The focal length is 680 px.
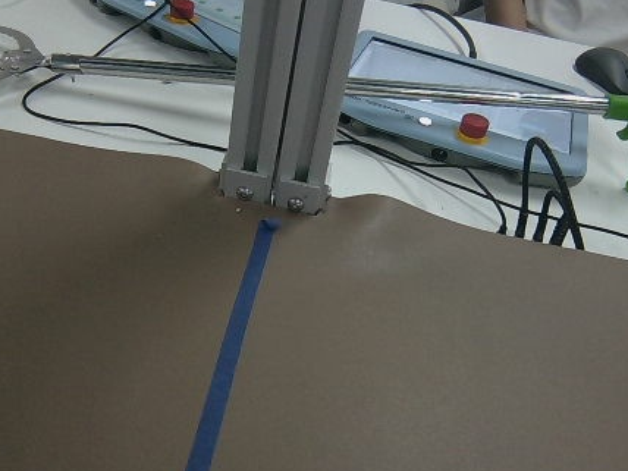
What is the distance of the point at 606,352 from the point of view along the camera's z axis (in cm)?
39.6

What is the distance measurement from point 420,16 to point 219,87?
1.355ft

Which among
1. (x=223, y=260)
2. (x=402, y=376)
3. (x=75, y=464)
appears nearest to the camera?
(x=75, y=464)

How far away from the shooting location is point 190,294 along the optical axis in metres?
0.374

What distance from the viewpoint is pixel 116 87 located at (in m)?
0.741

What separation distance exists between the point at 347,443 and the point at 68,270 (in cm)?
17.7

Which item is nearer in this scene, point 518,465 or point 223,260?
point 518,465

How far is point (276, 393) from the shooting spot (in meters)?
0.333

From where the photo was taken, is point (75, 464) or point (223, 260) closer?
point (75, 464)

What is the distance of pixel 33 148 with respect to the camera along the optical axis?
0.451 m

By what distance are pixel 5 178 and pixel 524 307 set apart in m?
0.328

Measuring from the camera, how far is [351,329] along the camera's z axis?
0.375 metres

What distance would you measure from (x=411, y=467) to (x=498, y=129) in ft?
1.619

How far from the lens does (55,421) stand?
301 mm

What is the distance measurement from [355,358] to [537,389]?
101 mm

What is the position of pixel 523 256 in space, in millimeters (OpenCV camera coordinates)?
(140, 14, 454)

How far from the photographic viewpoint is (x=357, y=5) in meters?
0.360

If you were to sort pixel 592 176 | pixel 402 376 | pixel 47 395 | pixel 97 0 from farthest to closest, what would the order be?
pixel 97 0 → pixel 592 176 → pixel 402 376 → pixel 47 395

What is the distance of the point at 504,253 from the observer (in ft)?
1.481

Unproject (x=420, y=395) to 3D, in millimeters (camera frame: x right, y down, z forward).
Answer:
(55, 83, 347)

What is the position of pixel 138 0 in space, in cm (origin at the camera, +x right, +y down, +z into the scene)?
(-21.4, -28.7, 84.7)

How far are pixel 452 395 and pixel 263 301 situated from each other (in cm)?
11.4

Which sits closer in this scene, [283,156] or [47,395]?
[47,395]
